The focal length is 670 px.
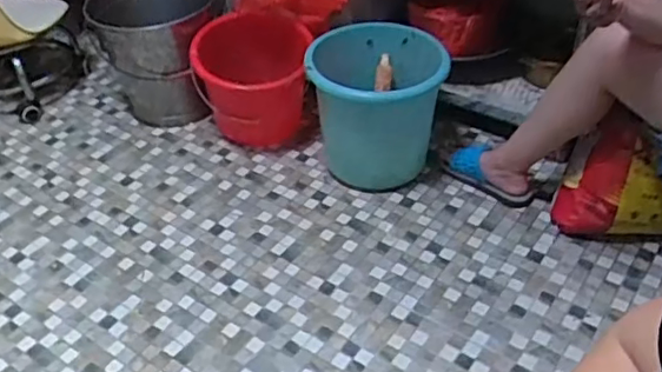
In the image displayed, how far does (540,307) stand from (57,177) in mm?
1133

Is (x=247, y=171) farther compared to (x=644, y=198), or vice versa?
(x=247, y=171)

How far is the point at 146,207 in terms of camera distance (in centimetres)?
150.4

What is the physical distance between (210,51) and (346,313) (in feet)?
2.269

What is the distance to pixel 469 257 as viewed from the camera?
1.331m

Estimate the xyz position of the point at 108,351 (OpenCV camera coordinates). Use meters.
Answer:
(-0.402, 0.300, 1.210)

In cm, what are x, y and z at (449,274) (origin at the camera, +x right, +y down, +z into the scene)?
(23.1, 17.4, 130.0)

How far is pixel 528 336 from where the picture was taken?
1.185 metres

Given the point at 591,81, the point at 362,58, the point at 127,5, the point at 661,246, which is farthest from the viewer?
the point at 127,5

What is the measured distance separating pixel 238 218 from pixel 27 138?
0.679m

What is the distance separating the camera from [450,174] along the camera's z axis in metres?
1.486

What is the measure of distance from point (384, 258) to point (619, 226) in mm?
460

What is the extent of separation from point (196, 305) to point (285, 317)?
17.7cm

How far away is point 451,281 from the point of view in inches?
50.67

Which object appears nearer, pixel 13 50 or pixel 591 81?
pixel 591 81

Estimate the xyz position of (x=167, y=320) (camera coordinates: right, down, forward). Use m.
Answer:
(-0.308, 0.254, 1.259)

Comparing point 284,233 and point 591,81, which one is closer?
point 591,81

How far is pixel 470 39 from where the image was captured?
1.553m

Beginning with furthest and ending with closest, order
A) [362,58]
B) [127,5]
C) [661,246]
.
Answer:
[127,5] → [362,58] → [661,246]

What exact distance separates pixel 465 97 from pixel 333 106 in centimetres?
34.8

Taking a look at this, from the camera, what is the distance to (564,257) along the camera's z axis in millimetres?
1320

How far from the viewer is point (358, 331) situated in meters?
1.216

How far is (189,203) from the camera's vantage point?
1.500 m
